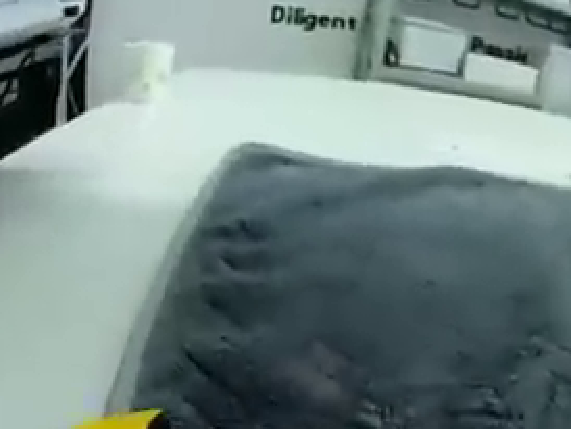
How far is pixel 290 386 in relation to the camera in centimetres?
14.9

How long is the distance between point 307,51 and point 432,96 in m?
1.84

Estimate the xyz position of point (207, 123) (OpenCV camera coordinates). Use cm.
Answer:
(-9.7, -10.6, 51.8)

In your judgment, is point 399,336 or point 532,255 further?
point 532,255

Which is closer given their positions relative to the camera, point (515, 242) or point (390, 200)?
point (515, 242)

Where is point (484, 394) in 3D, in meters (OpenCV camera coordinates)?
(0.071, 0.069, 0.143)

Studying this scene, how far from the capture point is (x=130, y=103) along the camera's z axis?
0.61 meters

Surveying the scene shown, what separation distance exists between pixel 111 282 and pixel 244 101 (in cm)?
49.8

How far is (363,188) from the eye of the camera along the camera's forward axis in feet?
1.06

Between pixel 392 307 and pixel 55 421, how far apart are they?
0.506ft

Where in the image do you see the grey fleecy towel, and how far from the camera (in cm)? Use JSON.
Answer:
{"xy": [484, 350], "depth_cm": 16.6}

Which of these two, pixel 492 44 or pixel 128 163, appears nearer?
pixel 128 163

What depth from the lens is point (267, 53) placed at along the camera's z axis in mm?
2625

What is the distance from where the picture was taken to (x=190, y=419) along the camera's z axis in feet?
0.44

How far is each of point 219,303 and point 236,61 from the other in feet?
8.68

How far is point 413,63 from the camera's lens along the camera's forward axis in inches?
89.49

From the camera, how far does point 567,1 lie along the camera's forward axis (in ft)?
6.11

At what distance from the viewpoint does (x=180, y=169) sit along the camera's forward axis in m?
0.36
